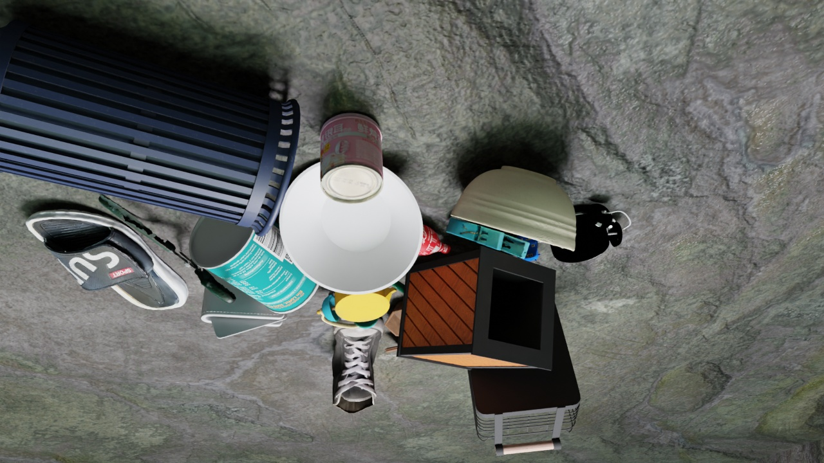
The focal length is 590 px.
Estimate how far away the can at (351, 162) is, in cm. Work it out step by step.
Edges: (351, 112), (351, 201)
Real size across the view ≈ 9.5 cm
Size in the image = 201 - 112 = 89 px
Depth = focal length * real size / size in the image = 590 * 9.5 / 89 = 63.0 cm
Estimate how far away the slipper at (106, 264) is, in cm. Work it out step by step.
Edges: (26, 221), (187, 298)
Real size across the view ≈ 24.2 cm
Size in the image = sqrt((187 - 26)^2 + (298 - 221)^2) = 178 px
Depth = focal length * real size / size in the image = 590 * 24.2 / 178 = 80.2 cm
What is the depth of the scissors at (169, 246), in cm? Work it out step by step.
Edges: (100, 195), (233, 302)
Real size across the view ≈ 20.9 cm
Size in the image = sqrt((233 - 100)^2 + (302 - 195)^2) = 171 px
Depth = focal length * real size / size in the image = 590 * 20.9 / 171 = 72.1 cm
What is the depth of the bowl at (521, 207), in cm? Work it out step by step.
Edges: (460, 196), (576, 229)
Real size across the view ≈ 14.3 cm
Size in the image = sqrt((576 - 460)^2 + (229 - 196)^2) = 121 px
Depth = focal length * real size / size in the image = 590 * 14.3 / 121 = 69.7 cm
